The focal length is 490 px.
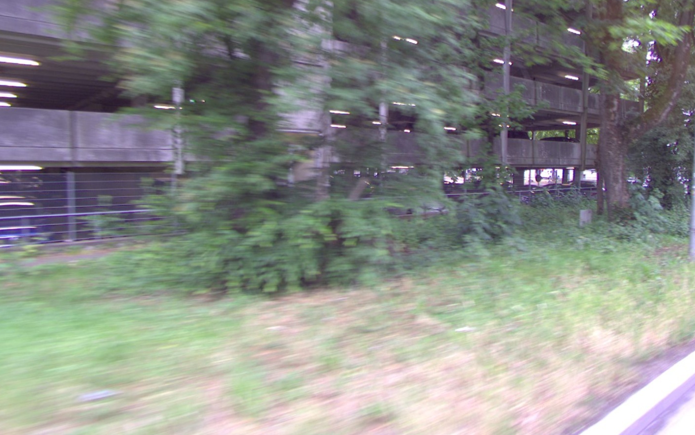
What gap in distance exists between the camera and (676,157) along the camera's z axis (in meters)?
13.8

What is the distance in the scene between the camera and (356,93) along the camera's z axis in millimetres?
5406

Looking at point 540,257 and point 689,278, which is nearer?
point 689,278

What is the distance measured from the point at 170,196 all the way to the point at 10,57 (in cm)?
1079

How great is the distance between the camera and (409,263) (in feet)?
31.3

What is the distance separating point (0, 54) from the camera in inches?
526

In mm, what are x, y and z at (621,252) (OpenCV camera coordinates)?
(4997, 610, 8761)

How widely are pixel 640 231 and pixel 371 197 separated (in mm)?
7955

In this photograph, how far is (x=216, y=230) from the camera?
6.04 m

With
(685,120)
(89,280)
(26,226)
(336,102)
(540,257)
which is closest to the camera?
(336,102)

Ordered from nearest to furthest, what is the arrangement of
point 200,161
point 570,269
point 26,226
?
1. point 200,161
2. point 570,269
3. point 26,226

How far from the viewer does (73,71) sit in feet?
52.6

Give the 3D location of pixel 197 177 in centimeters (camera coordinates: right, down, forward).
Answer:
(-181, -47, 595)

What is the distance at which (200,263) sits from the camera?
6435mm

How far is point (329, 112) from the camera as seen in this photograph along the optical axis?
17.6 ft

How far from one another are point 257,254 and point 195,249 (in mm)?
1246

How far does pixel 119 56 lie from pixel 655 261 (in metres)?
8.19

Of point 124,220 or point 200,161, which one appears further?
point 124,220

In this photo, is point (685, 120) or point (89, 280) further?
point (685, 120)

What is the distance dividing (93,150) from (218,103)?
7.26 m

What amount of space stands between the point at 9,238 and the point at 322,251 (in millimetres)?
8977

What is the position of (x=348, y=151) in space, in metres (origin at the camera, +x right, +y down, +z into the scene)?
(0.02, -0.97, 7.41)

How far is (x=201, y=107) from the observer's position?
19.3ft
